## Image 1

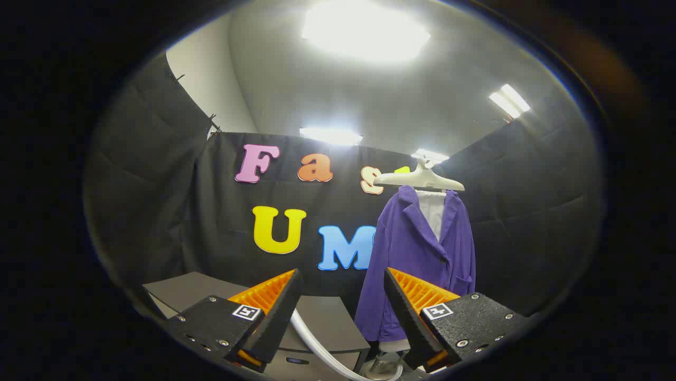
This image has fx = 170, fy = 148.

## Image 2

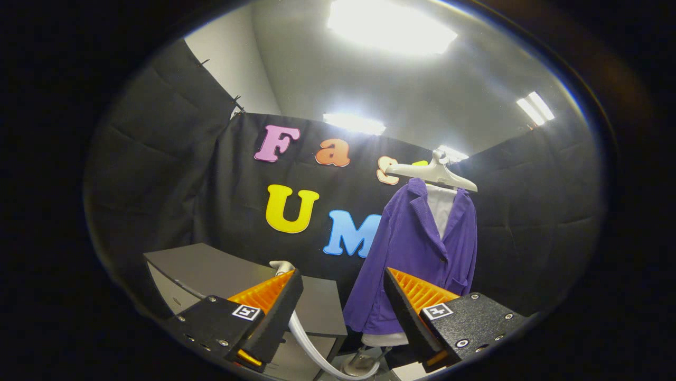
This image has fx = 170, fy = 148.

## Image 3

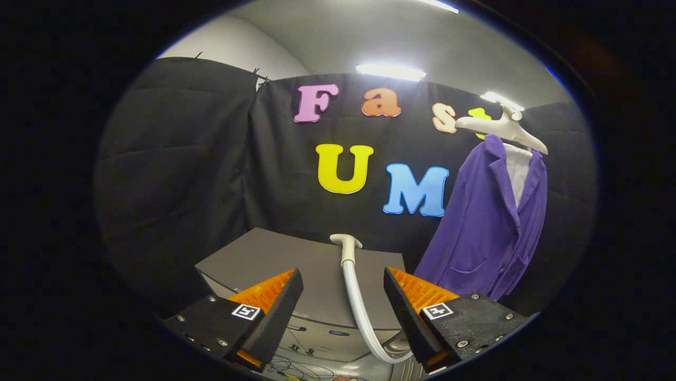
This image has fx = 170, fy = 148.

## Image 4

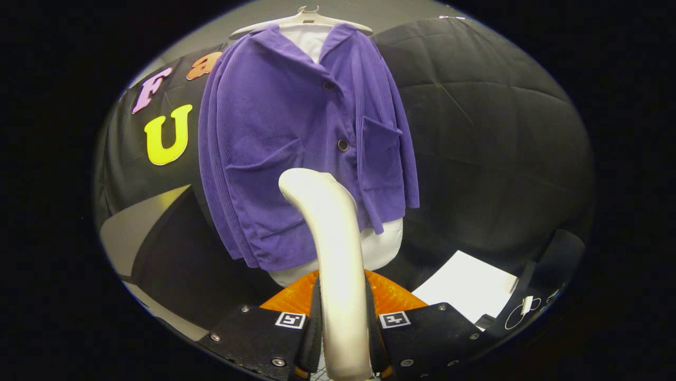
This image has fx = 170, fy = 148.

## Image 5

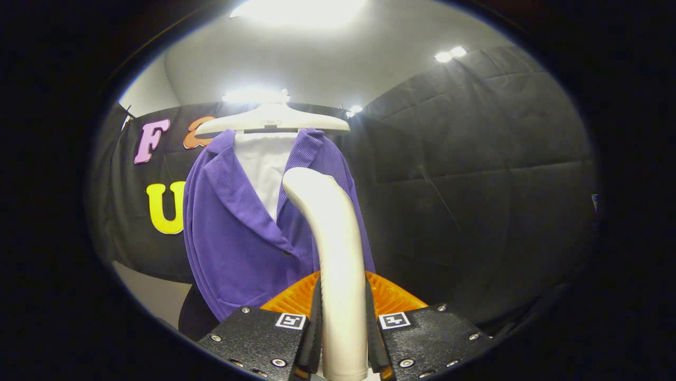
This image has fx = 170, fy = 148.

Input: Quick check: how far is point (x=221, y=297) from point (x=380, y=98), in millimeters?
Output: 1231
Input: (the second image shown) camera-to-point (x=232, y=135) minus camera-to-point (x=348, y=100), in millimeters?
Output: -1241
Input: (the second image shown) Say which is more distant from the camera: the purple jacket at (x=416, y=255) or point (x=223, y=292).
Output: purple jacket at (x=416, y=255)
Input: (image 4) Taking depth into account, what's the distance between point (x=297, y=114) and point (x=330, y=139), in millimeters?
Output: 77
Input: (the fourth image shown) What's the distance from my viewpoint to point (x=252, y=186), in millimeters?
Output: 251
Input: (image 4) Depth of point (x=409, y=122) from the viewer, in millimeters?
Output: 709
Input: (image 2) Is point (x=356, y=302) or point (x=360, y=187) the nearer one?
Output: point (x=356, y=302)
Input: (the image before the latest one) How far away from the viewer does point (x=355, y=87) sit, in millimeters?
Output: 252
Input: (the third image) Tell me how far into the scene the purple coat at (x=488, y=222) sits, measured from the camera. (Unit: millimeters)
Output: 321
